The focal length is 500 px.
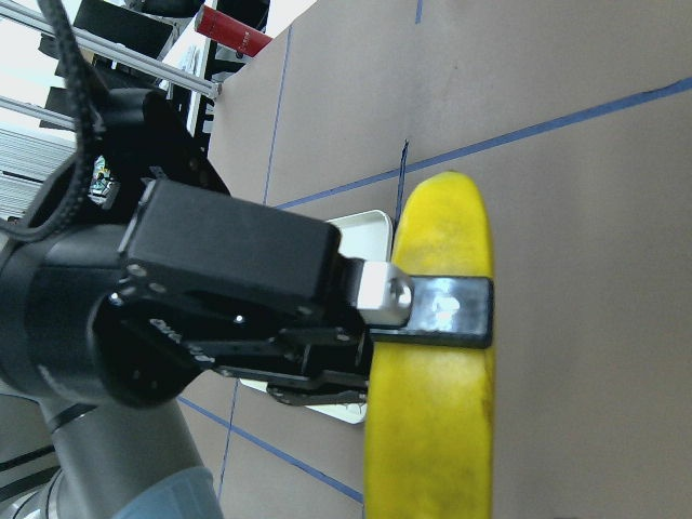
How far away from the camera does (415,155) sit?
619 mm

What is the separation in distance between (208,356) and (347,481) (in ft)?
1.531

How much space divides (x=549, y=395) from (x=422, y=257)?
12.19 inches

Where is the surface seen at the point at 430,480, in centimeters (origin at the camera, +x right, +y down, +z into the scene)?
(2.4, 6.3, 14.2)

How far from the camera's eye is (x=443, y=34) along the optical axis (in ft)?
2.037

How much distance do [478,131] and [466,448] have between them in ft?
1.495

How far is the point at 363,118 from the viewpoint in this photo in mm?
733

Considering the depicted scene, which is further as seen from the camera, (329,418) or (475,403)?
(329,418)

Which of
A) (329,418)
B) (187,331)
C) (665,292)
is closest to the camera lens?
(187,331)

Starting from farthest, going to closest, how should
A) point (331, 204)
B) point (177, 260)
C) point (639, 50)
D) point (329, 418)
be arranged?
1. point (331, 204)
2. point (329, 418)
3. point (639, 50)
4. point (177, 260)

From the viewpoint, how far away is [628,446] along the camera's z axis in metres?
0.359

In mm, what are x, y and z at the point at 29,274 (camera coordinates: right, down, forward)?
(-124, 6, 195)

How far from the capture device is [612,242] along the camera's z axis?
1.305ft

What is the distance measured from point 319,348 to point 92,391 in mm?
91

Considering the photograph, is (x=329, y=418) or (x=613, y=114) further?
(x=329, y=418)

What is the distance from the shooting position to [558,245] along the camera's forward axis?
1.432 feet

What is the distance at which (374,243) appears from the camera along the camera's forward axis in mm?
650

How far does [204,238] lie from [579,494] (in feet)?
1.226

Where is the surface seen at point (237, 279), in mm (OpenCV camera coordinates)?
(-30, 6, 137)

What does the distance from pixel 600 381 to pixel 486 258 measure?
11.25 inches

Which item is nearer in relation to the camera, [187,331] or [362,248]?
[187,331]

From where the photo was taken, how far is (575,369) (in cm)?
40.3

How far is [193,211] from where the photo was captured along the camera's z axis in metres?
0.144
